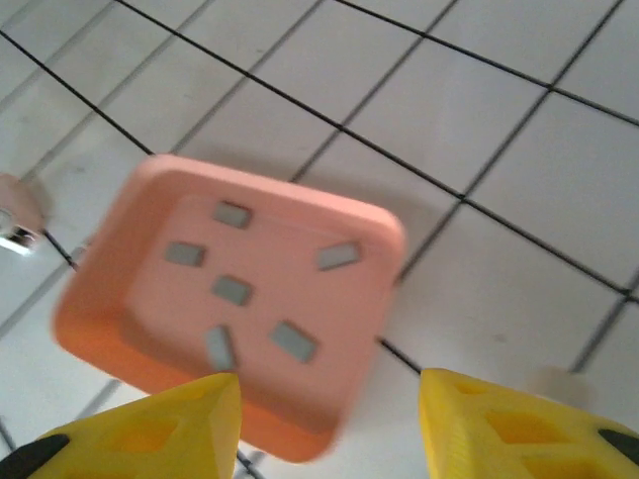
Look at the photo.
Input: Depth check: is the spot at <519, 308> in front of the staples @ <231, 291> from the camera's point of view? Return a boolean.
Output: True
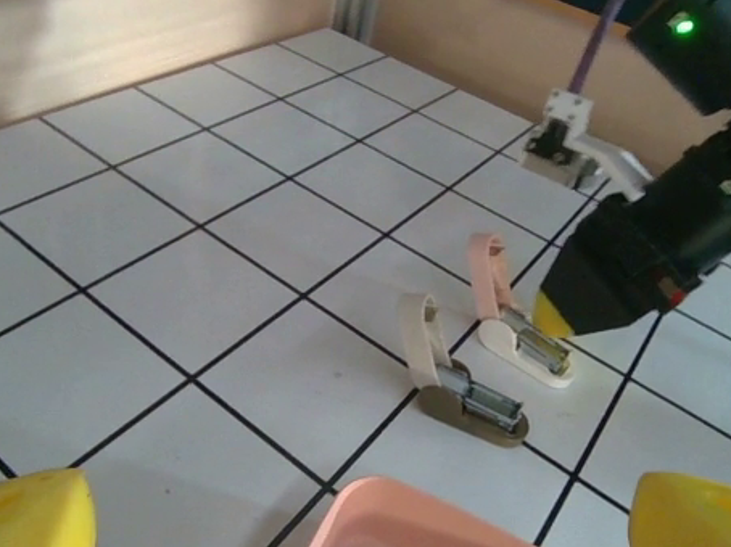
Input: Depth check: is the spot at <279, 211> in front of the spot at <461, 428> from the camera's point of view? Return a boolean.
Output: False
